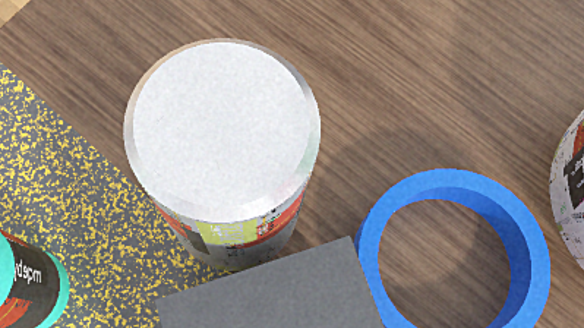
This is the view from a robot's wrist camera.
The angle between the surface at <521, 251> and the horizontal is 89°.
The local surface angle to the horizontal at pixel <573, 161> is 81°.
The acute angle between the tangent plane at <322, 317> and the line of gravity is 90°.
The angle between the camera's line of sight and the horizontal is 71°.
